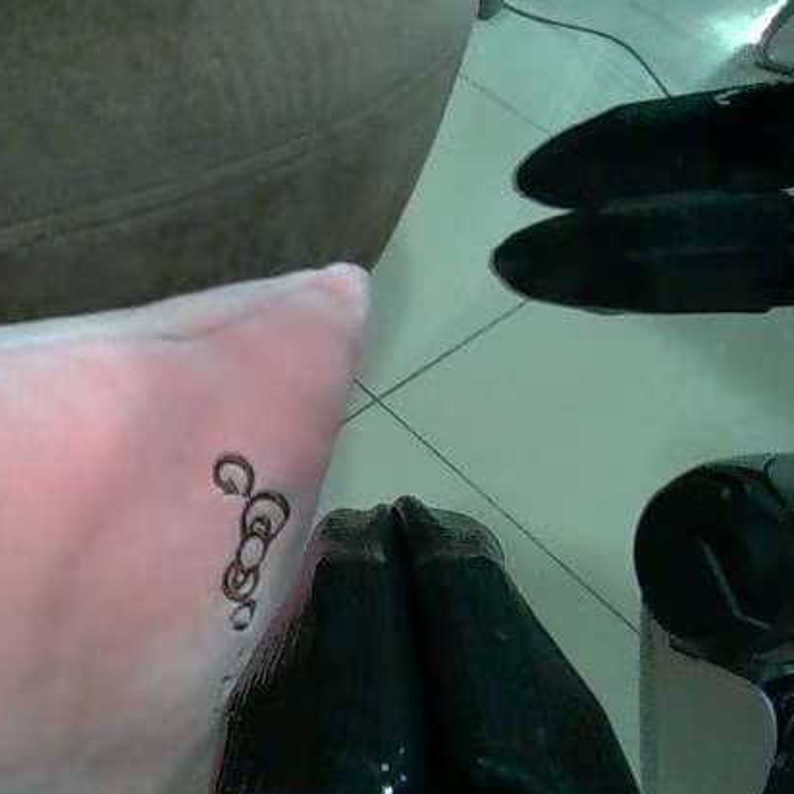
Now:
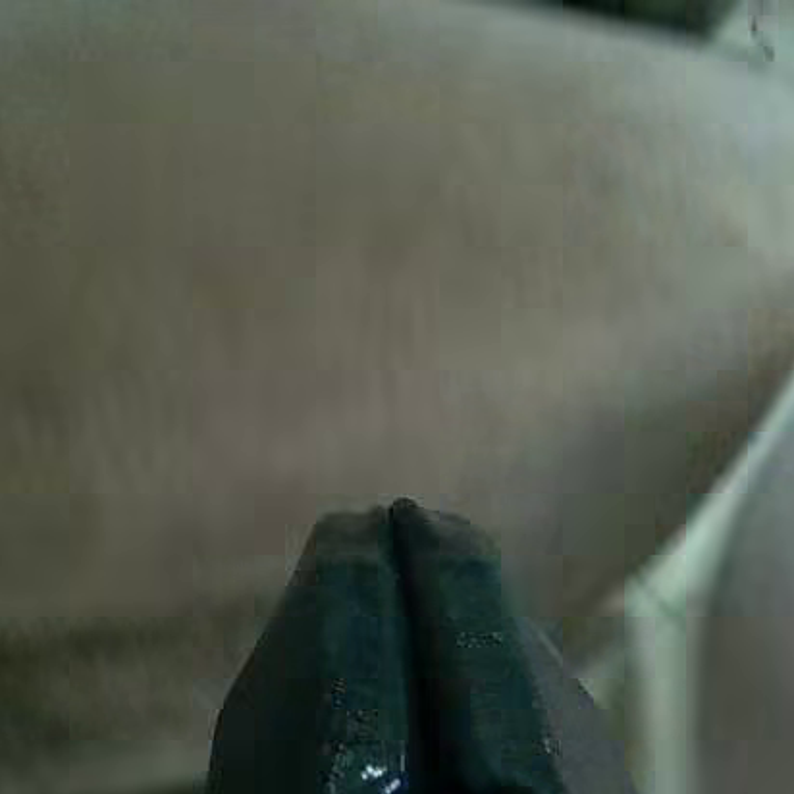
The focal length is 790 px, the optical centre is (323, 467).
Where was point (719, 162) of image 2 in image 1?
out of view
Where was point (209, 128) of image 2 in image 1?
out of view
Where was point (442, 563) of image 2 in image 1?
on the gripper
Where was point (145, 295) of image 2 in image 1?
out of view
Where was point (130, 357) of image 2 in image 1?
out of view
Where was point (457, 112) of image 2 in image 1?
out of view
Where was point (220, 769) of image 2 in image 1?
on the gripper
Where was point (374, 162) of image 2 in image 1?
out of view
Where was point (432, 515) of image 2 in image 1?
on the gripper
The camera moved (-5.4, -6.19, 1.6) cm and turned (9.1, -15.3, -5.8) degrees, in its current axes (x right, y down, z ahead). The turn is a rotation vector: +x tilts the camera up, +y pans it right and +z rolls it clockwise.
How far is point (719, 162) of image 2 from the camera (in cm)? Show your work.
In image 1: out of view, so can't triangulate
Depth ~ 33.3 cm
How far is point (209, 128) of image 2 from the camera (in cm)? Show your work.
In image 1: out of view, so can't triangulate
Depth ~ 27.5 cm
